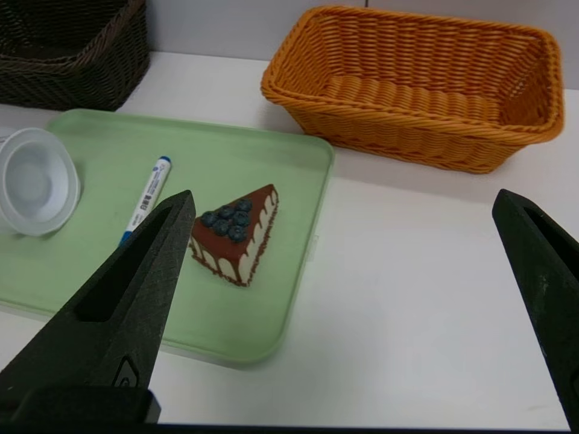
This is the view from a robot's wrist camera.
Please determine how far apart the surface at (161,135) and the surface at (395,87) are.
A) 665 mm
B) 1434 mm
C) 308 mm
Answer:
C) 308 mm
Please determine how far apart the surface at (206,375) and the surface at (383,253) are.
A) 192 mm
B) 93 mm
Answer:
A) 192 mm
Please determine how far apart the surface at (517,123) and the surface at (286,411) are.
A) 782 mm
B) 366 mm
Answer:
B) 366 mm
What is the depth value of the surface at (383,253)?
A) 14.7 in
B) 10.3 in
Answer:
A) 14.7 in
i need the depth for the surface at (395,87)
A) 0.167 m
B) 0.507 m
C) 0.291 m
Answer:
B) 0.507 m
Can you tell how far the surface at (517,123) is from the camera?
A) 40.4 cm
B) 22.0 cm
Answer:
A) 40.4 cm
